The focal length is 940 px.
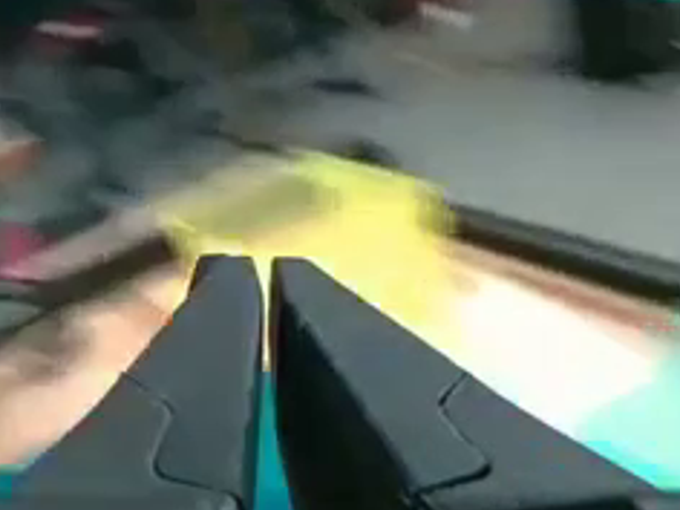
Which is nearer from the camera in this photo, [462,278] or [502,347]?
[502,347]

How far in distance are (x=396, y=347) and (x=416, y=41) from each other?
4.632 m

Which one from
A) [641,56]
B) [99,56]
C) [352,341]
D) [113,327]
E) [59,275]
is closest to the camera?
[352,341]

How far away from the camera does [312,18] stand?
14.363ft

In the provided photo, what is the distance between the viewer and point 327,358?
8.2 cm

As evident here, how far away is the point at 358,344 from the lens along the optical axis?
0.277 feet

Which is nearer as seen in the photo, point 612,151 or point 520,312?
point 520,312

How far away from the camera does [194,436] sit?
6.6cm

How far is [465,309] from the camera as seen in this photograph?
58.7 centimetres

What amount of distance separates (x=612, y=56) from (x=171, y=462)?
3.897 metres

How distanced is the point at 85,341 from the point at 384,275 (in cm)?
25.5

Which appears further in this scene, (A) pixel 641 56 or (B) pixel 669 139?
(A) pixel 641 56

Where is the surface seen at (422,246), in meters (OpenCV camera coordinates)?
(0.048, -0.006, 0.591)

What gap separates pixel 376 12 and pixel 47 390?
405.4cm

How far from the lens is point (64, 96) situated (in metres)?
3.996

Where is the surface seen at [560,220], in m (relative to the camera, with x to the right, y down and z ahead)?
(0.621, -0.107, 2.836)

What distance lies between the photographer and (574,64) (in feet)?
13.672

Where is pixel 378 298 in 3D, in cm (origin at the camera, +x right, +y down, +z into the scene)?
(2.2, 2.5, 58.9)

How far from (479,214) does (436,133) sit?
3.346m

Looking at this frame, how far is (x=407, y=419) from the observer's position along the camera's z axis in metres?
0.071

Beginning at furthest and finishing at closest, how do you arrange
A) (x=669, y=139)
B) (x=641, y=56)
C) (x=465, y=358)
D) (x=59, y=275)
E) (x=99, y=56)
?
(x=99, y=56) > (x=641, y=56) > (x=669, y=139) > (x=59, y=275) > (x=465, y=358)

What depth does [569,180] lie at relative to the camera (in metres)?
3.103

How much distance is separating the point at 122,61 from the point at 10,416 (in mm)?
3663
